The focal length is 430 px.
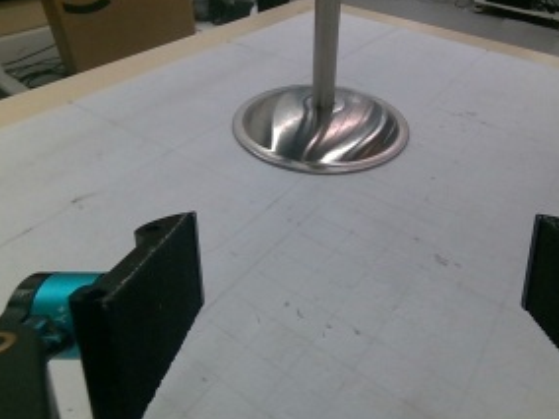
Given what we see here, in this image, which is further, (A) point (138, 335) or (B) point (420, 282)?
(B) point (420, 282)

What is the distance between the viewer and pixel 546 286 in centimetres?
8.8

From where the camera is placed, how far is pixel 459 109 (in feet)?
1.29

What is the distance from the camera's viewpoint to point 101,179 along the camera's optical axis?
1.021 feet

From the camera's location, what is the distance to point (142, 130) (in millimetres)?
362

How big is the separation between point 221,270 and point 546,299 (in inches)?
7.18

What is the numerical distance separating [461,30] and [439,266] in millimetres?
2725

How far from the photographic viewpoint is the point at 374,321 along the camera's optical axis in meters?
0.22

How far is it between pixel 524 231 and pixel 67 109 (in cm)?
37.9

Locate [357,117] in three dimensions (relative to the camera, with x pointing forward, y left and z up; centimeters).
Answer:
(36.3, -6.7, 7.9)

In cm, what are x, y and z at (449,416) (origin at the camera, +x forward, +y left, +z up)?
(17.8, -7.4, -9.0)

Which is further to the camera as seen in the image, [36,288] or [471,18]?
[471,18]

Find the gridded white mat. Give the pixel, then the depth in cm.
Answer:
[453,178], 31.0 cm

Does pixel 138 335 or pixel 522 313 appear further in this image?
pixel 522 313

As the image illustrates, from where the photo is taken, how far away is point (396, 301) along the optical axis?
22.6 cm

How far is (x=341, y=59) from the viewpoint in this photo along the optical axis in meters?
0.48

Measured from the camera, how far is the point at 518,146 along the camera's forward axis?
13.56 inches

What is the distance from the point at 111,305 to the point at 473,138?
35.1cm
